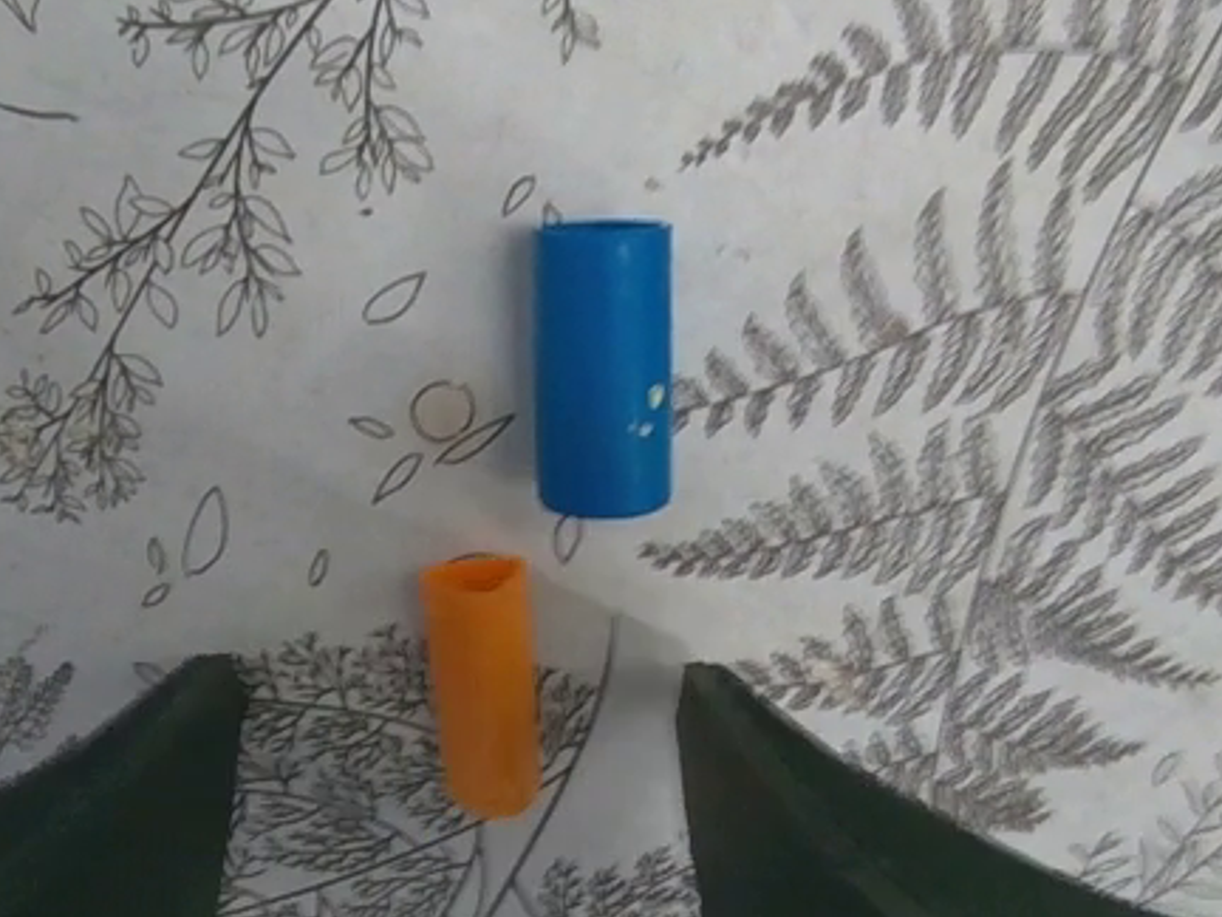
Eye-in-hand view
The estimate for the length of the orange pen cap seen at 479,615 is 1.2in.
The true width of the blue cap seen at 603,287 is 0.6in.
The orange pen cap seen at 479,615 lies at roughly 5.5in from the camera.
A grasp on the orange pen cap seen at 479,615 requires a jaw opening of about 0.5in.
